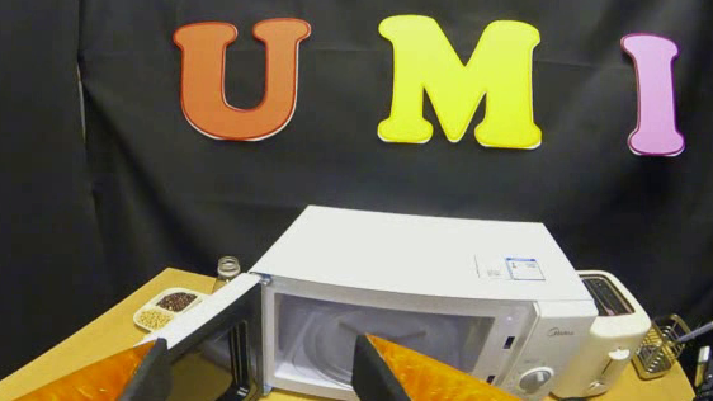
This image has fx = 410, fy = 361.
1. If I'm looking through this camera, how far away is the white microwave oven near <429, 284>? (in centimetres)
41.1 cm.
